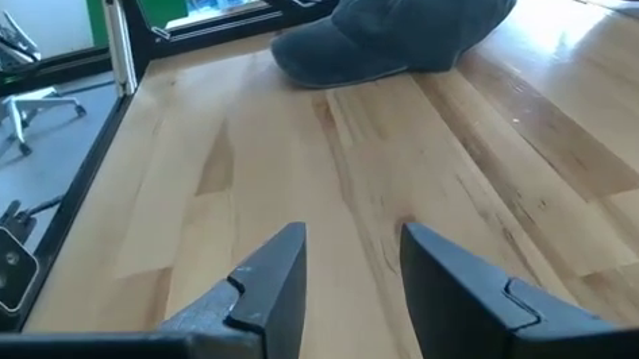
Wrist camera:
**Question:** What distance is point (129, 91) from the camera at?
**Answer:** About 21.3 inches.

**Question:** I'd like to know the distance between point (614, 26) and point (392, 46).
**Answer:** About 8.9 inches.

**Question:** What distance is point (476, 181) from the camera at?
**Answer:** About 11.7 inches.

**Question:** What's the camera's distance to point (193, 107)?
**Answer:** About 18.7 inches.

